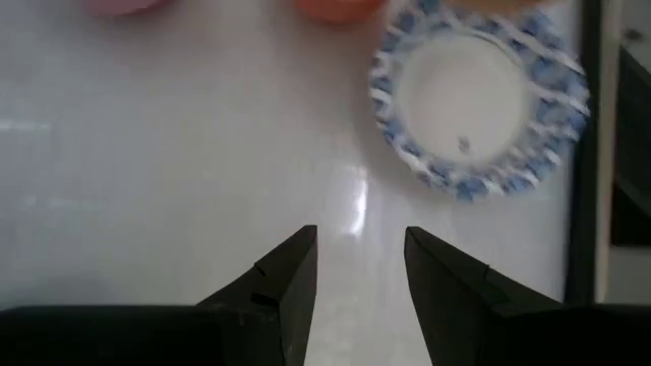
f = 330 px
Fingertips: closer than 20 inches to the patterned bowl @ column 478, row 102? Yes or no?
yes
